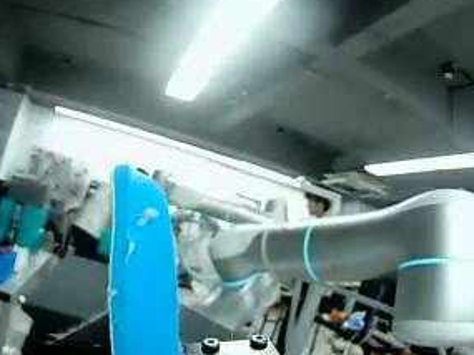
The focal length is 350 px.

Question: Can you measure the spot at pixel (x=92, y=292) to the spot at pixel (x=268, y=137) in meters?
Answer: 3.43

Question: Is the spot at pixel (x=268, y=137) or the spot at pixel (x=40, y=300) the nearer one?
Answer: spot at pixel (x=40, y=300)

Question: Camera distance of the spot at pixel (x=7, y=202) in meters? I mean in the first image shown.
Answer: 1.68

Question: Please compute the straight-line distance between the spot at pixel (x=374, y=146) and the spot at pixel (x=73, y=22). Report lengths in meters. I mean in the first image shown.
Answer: 3.71

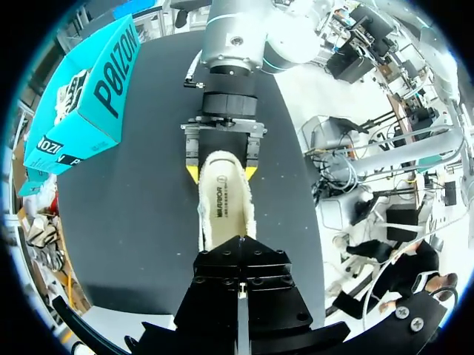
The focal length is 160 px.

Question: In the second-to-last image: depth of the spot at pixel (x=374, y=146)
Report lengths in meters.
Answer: 4.22

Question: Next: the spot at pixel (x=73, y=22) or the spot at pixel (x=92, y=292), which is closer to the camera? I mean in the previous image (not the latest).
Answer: spot at pixel (x=92, y=292)

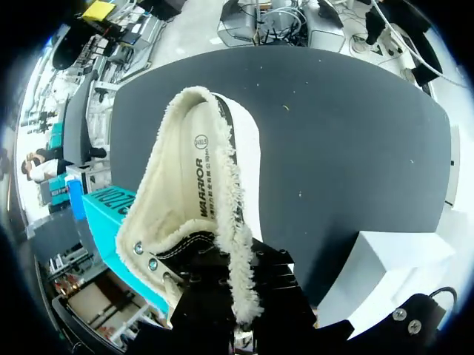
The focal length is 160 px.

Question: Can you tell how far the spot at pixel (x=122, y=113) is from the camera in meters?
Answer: 0.39

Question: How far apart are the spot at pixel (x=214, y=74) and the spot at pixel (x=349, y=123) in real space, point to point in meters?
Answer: 0.29

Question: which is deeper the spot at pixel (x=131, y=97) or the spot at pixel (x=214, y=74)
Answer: spot at pixel (x=131, y=97)

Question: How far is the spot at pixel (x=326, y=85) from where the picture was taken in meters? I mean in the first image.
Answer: 3.24

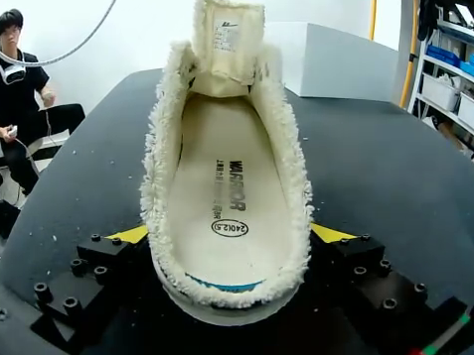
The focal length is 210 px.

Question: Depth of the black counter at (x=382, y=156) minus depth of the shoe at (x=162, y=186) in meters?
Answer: 0.11

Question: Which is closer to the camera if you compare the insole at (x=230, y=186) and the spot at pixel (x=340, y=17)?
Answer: insole at (x=230, y=186)

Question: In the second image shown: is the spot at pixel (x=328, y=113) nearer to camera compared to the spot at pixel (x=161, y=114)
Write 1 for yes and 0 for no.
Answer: 0

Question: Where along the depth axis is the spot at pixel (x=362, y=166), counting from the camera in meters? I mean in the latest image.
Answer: 0.19

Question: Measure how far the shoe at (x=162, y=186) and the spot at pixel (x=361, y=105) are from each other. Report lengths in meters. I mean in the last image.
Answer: 0.41

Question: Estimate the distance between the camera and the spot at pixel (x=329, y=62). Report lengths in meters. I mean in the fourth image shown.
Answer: 0.32

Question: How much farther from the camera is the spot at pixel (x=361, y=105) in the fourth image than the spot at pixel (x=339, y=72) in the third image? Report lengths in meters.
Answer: 0.14

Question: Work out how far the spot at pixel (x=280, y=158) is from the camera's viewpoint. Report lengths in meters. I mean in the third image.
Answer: 0.28

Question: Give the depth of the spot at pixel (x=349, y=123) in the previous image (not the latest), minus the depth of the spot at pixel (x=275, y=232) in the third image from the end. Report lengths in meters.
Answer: -0.07

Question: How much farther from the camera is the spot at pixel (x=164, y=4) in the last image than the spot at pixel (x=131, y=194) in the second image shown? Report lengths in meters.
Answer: 0.74

